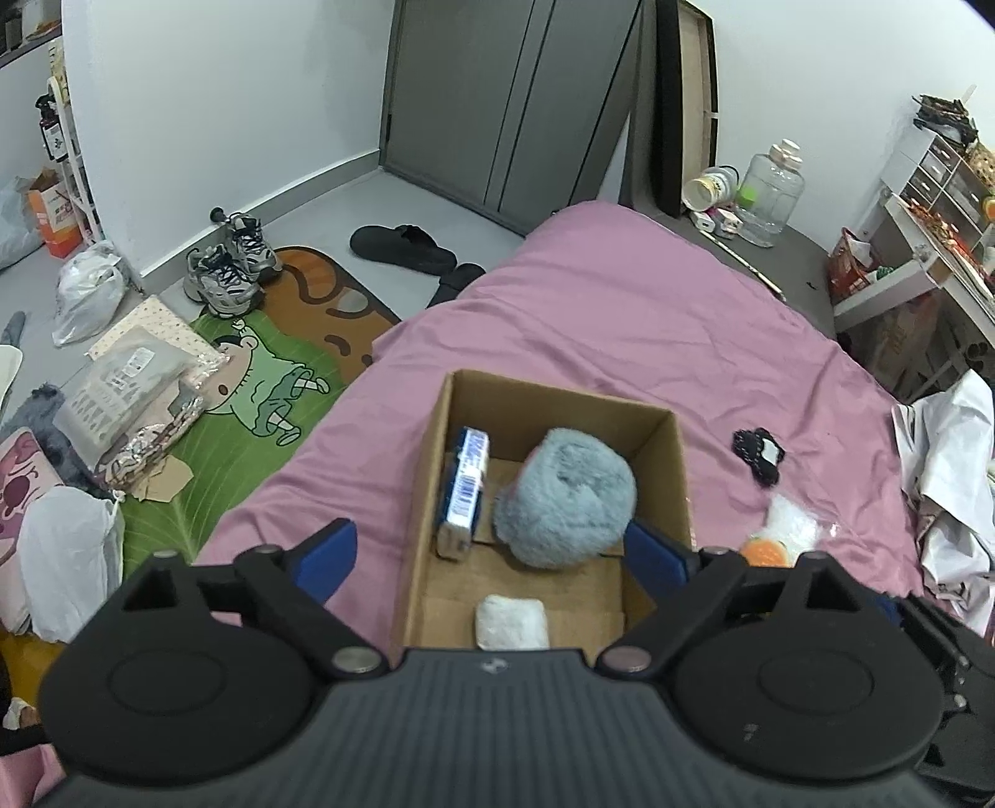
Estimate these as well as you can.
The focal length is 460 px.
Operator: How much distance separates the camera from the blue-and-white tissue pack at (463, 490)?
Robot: Approximately 10.9 inches
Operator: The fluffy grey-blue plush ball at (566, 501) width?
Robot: Approximately 3.1 inches
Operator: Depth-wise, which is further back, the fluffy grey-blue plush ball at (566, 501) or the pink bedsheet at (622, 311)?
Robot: The pink bedsheet
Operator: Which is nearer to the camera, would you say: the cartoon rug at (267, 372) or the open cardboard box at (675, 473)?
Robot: The open cardboard box
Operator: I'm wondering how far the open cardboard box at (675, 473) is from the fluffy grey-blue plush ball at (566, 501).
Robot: Approximately 2.9 inches
